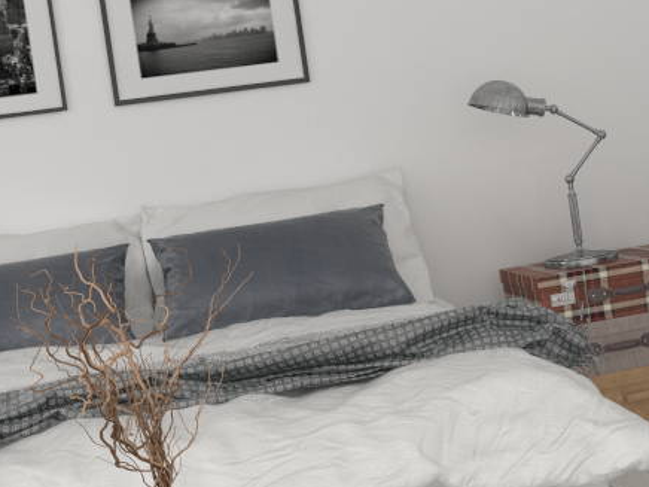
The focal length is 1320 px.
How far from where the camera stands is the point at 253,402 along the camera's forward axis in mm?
3041

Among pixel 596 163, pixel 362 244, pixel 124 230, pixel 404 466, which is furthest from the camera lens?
pixel 596 163

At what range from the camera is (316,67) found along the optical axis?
5.06 m

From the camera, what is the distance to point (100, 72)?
496 cm

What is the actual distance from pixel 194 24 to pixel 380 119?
2.57 ft

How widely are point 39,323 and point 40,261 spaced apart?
29 cm

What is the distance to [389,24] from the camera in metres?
5.09

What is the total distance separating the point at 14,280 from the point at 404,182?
59.5 inches

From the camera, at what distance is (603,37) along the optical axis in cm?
520

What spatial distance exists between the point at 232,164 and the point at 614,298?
4.99 feet

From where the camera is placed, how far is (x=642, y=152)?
524cm

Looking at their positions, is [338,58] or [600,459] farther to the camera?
[338,58]

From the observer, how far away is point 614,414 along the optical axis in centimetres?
283

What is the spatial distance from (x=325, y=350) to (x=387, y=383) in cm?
26

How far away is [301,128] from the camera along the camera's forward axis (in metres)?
5.06

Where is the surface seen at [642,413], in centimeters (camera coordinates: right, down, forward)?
(110, 59, 453)

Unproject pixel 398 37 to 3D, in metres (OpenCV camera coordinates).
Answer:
(0.28, -0.80, 5.09)

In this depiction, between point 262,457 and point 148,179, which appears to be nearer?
point 262,457

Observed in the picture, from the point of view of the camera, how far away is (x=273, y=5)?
198 inches

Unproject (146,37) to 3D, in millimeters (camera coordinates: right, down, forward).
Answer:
(-652, -762, 4970)

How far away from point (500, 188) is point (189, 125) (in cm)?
122

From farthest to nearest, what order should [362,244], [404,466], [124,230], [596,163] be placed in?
[596,163] > [124,230] > [362,244] > [404,466]

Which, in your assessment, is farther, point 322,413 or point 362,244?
point 362,244
